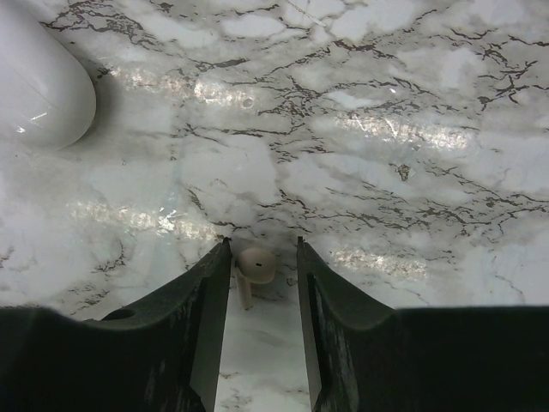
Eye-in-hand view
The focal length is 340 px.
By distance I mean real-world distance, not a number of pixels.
Query: The point at column 243, row 196 to the point at column 279, row 99, how far? A rough figure will do. Use a full sentence.
Result: The straight-line distance between the point at column 243, row 196 and the point at column 279, row 99 is 44 millimetres.
Query: The point at column 314, row 62 to the point at column 413, row 173, how far? A rough figure will do. Use a full sentence.
Result: The straight-line distance between the point at column 314, row 62 and the point at column 413, row 173 is 63 millimetres.
Query: The point at column 250, row 304 to the point at column 374, row 199, how far? A rough figure will do. Use a full sentence.
Result: The straight-line distance between the point at column 250, row 304 and the point at column 374, row 199 is 75 millimetres.
Query: Report the depth value at the point at column 504, row 211. A rough figure will do. Use a full sentence.
Result: From the lens, the point at column 504, row 211 is about 148 millimetres away.
Query: What depth does the camera see the point at column 374, row 199 at? A rough figure will do. Use a full sentence.
Result: The distance between the lens and the point at column 374, row 199 is 148 millimetres.
Query: How far off is the point at column 413, row 173 from whoever took this picture? A rough figure will do. Use a full sentence.
Result: From the lens, the point at column 413, row 173 is about 145 millimetres away.
Query: The point at column 314, row 62 is how far from the camera? A rough figure will do. Use a full sentence.
Result: From where the picture was taken, the point at column 314, row 62 is about 136 millimetres away.
